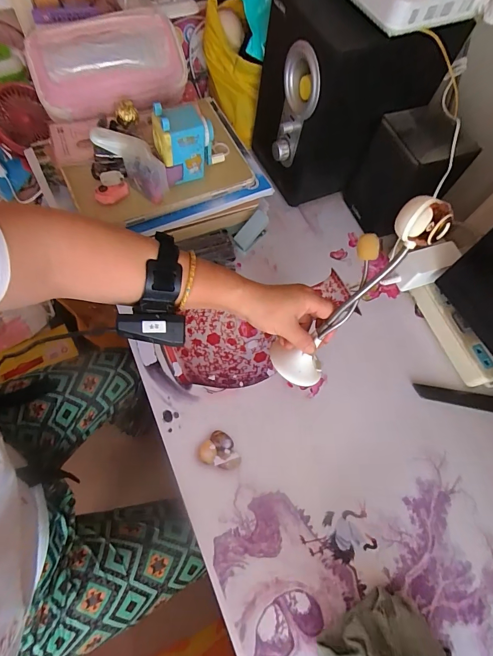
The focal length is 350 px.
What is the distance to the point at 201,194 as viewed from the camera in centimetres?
47.5

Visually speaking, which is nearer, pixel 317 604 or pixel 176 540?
pixel 317 604

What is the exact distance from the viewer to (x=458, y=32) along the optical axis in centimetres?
42.1

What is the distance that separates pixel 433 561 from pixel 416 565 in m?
0.020

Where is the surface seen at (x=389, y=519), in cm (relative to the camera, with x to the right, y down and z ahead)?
(16.4, 22.2, 40.2)

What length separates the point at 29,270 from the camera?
296mm

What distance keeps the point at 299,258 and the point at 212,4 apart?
406mm

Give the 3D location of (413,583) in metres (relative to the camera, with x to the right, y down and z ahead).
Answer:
(0.183, 0.281, 0.381)

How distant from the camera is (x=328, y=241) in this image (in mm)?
563

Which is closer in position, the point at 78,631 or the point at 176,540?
the point at 78,631

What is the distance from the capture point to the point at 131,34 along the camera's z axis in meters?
0.475

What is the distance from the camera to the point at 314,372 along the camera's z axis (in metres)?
0.431

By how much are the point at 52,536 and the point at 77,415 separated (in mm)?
213

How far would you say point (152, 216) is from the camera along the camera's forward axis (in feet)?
1.493

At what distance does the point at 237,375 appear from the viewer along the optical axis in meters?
0.457

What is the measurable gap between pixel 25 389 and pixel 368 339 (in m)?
0.559

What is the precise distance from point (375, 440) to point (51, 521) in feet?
1.428

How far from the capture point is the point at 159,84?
498mm

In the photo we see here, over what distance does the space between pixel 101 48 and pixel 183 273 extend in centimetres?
36.1

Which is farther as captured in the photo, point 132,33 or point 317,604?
point 132,33

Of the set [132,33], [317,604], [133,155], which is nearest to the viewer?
[317,604]

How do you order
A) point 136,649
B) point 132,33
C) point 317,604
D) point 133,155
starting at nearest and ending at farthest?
point 317,604 < point 133,155 < point 132,33 < point 136,649

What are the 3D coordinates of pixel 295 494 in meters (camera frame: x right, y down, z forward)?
(0.057, 0.195, 0.403)
